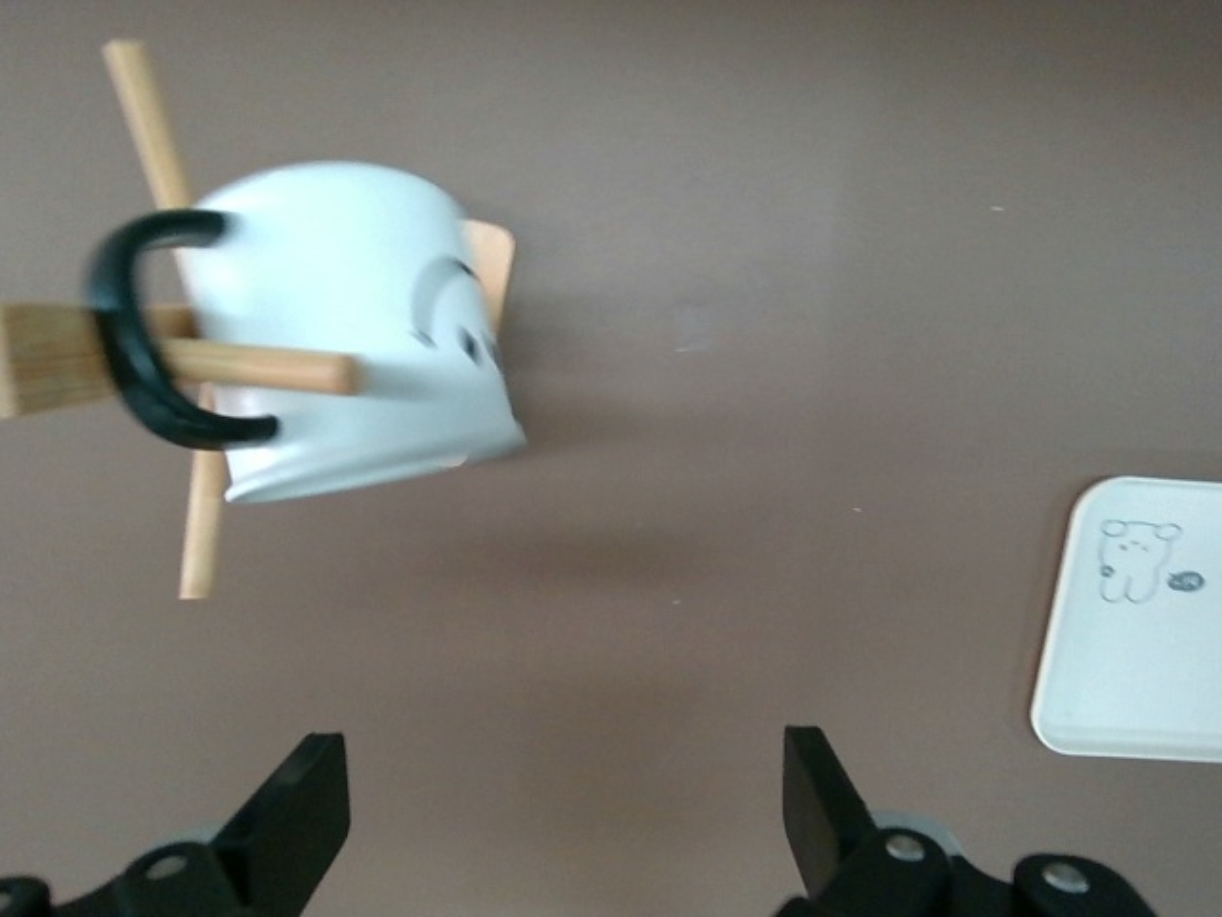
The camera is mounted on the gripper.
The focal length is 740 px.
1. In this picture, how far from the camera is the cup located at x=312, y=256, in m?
0.205
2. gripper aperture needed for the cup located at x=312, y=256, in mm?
104
